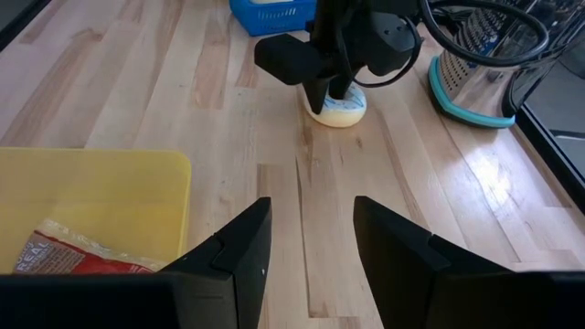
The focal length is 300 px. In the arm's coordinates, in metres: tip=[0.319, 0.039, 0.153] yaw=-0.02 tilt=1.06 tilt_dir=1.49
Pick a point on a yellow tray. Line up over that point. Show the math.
Yellow tray: pixel (112, 193)
Spot straight below the gripper: (278, 318)
Gap right in the image ≈ -0.152 m
Gap up in the image ≈ 0.089 m
Image right, in the arm's axes = (cos(yaw), sin(yaw)) = (cos(-0.02), sin(-0.02)) = (1.000, -0.020)
Image up, in the arm's axes = (-sin(yaw), cos(yaw)) = (0.020, 1.000)
Move = gap right * image right + gap up * image up = -0.152 * (1.000, -0.020) + 0.089 * (0.020, 1.000) = (-0.150, 0.092) m
Goal = tip + move = (0.319, 0.039) + (-0.150, 0.092) = (0.169, 0.131) m
Length of the move = sqrt((-0.150)^2 + 0.092^2) = 0.176 m
Lined up to begin with (within 0.02 m)? 0.176 >= 0.02, so no
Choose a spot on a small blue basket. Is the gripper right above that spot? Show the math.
Small blue basket: pixel (267, 18)
Spot straight below the gripper: (278, 318)
Gap right in the image ≈ -0.034 m
Gap up in the image ≈ 0.416 m
Image right, in the arm's axes = (cos(yaw), sin(yaw)) = (cos(-0.02), sin(-0.02)) = (1.000, -0.020)
Image up, in the arm's axes = (-sin(yaw), cos(yaw)) = (0.020, 1.000)
Move = gap right * image right + gap up * image up = -0.034 * (1.000, -0.020) + 0.416 * (0.020, 1.000) = (-0.026, 0.417) m
Goal = tip + move = (0.319, 0.039) + (-0.026, 0.417) = (0.293, 0.456) m
Length of the move = sqrt((-0.026)^2 + 0.417^2) = 0.418 m
Lined up (within 0.02 m)? 0.418 >= 0.02, so no
